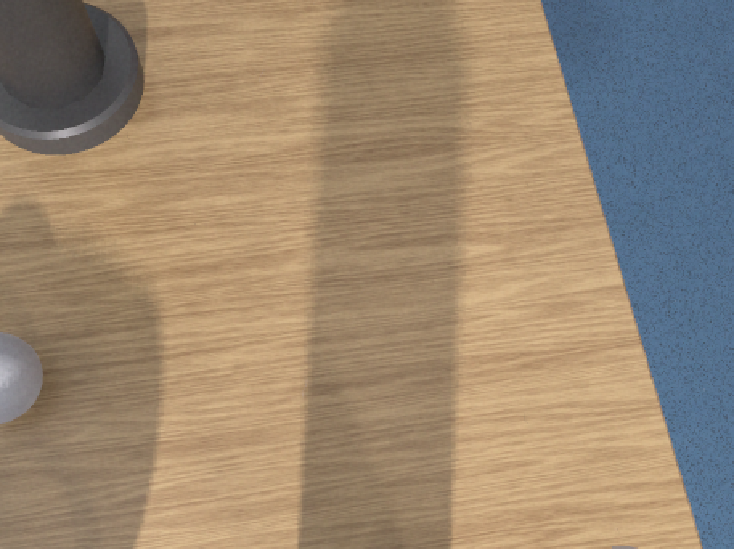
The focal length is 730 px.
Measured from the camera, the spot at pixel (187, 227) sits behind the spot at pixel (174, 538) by 5.2 centimeters.
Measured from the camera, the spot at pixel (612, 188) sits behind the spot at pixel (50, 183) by 103.1 centimeters.
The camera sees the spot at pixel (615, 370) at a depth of 38.3 centimeters.
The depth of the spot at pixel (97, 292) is 37.4 centimeters.
